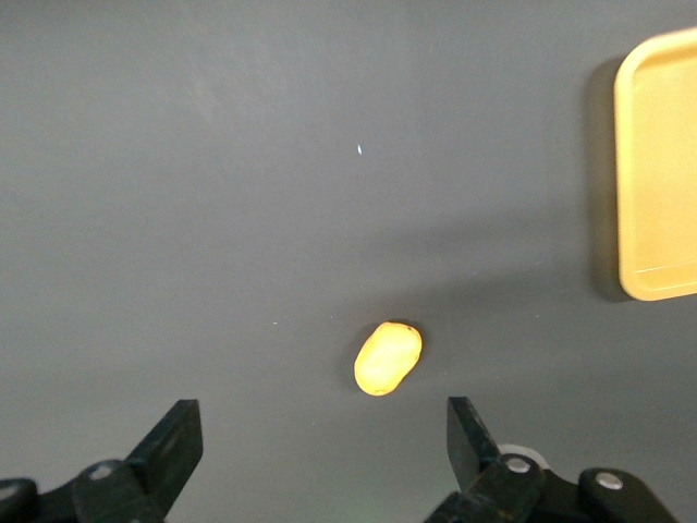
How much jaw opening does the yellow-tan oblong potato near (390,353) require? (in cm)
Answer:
5.7 cm
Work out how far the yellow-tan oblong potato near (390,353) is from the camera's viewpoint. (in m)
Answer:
0.466 m
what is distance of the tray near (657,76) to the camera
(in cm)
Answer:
41.6 cm
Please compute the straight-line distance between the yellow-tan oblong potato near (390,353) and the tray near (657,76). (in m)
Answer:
0.389 m
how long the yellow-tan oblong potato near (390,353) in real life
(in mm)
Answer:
91 mm
